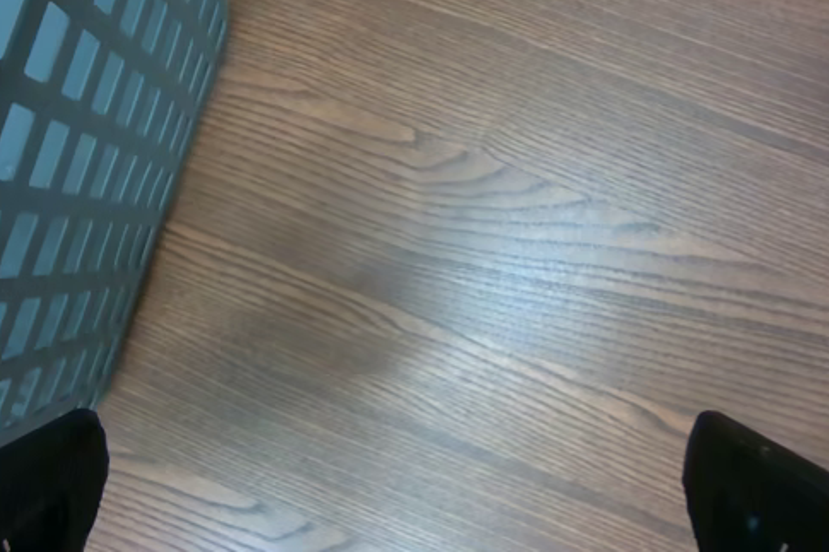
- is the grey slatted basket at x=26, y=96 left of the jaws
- Yes
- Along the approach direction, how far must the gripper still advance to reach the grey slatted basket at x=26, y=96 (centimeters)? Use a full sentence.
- The forward offset of the grey slatted basket at x=26, y=96 from the gripper's fingertips along the gripper's pointing direction is 11.8 centimeters.
